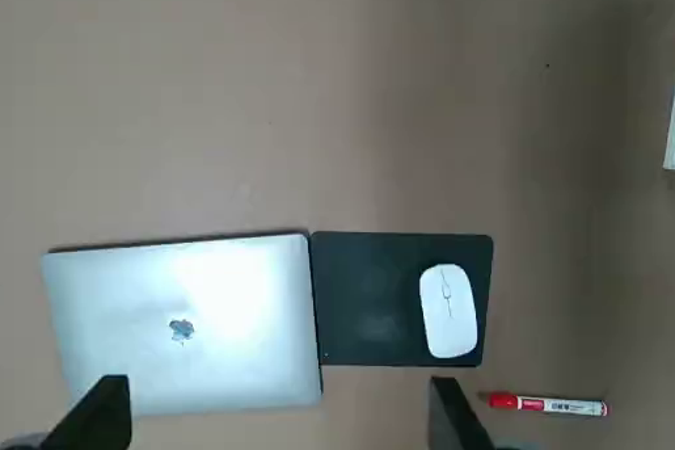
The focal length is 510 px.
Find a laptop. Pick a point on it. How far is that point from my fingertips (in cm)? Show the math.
Where the fingertips would meet: pixel (283, 383), depth ~ 15.6 cm
Laptop: pixel (207, 326), depth ~ 59.3 cm
Forward = object depth - fingertip depth = 59.3 - 15.6 = 43.7 cm
Right of the fingertips ~ -11.1 cm
Down from the fingertips ~ 7.5 cm
Distance = sqrt(forward**2 + right**2 + down**2) = sqrt(43.7**2 + (-11.1)**2 + 7.5**2) = 45.7 cm
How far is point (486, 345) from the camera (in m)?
0.603
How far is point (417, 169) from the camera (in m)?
0.562
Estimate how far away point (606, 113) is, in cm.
54.7
